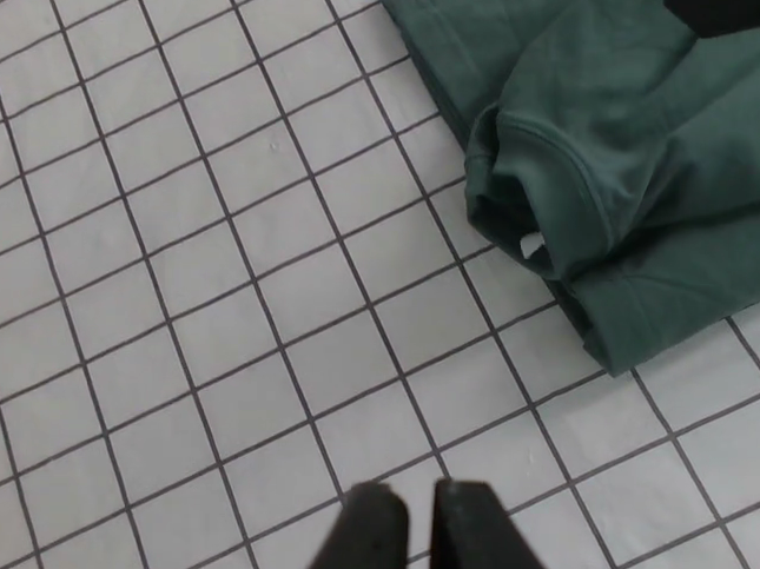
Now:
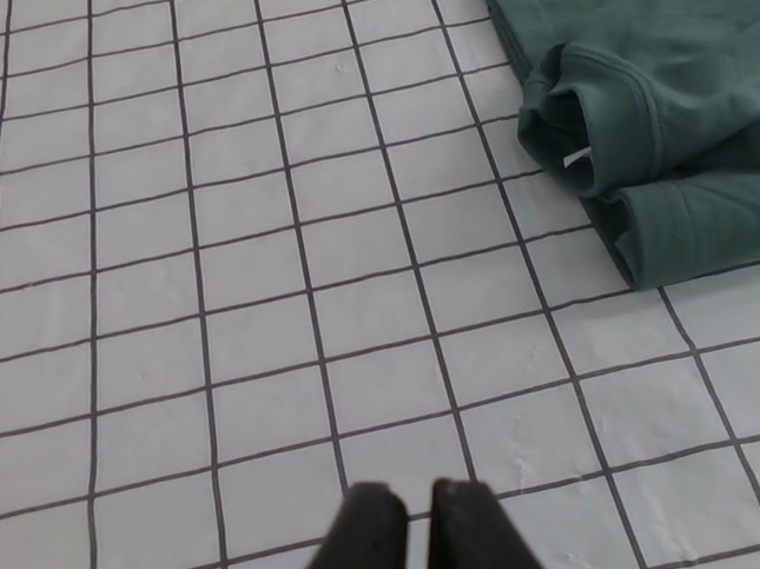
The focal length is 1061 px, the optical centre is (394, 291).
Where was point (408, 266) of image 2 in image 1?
[395, 377]
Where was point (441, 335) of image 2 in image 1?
[442, 449]
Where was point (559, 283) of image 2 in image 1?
[537, 373]
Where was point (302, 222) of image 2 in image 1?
[284, 343]
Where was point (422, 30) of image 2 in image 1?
[345, 83]
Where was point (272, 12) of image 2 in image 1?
[189, 83]
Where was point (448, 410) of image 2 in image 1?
hidden
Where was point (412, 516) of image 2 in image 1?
on the gripper
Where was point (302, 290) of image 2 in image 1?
[304, 421]
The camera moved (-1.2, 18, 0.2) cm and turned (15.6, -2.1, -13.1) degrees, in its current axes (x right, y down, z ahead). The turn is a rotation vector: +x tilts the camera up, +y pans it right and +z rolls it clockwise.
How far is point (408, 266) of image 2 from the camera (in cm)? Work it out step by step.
Same point in image 1: (395, 377)
Lens distortion: small
With the camera's turn undone = (395, 377) rotated by (-15.6, 2.1, 13.1) degrees = (380, 682)
Shift in y = 682 − 266 = 416 px
Pixels from centre = 682 − 291 = 391 px
Depth = (focal length × move down − pixels from centre × move ahead) ÷ shift = (1061 × 18 − 391 × 0.2) ÷ 416 = (19098 − 78.2) ÷ 416 = 19019.8 ÷ 416 = 45.7 cm
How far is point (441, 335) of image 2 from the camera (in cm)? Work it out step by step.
Same point in image 1: (442, 449)
Lens distortion: small
With the camera's turn undone = (442, 449) rotated by (-15.6, 2.1, 13.1) degrees = (411, 775)
Shift in y = 775 − 335 = 440 px
Pixels from centre = 775 − 291 = 484 px
Depth = (focal length × move down − pixels from centre × move ahead) ÷ shift = (1061 × 18 − 484 × 0.2) ÷ 440 = (19098 − 96.8) ÷ 440 = 19001.2 ÷ 440 = 43.2 cm
